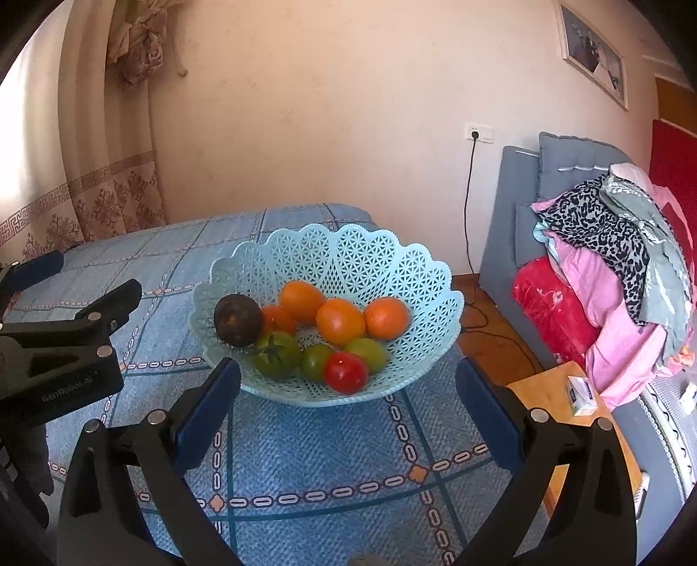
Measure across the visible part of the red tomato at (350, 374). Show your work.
Physical size ≈ 2.8 cm
Opposite edges: (324, 366), (367, 380)
Apparent size = √((367 - 324)² + (380 - 366)²) = 45 px
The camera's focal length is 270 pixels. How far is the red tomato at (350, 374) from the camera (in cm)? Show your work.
Distance = focal length · physical size / apparent size = 270 · 2.8 / 45 = 16.8 cm
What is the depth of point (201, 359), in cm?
20.8
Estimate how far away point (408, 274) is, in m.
0.259
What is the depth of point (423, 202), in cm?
123.1
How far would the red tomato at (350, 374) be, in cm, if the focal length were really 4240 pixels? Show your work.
Distance = focal length · physical size / apparent size = 4240 · 2.8 / 45 = 263.8 cm
